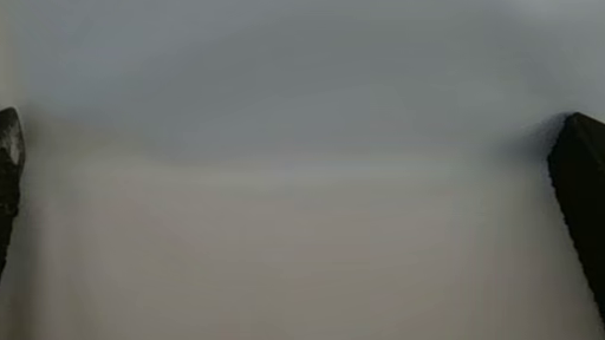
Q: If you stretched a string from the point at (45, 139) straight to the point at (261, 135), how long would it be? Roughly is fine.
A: About 4 centimetres apart.
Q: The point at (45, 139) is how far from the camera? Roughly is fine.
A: I'd estimate 14 centimetres.
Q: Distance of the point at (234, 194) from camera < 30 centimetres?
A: yes
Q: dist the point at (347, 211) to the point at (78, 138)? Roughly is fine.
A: That's roughly 5 centimetres.
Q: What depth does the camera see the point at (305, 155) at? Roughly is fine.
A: Roughly 15 centimetres from the viewpoint.
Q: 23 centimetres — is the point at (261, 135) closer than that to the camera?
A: yes
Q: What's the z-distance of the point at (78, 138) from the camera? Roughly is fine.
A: 14 centimetres or so.
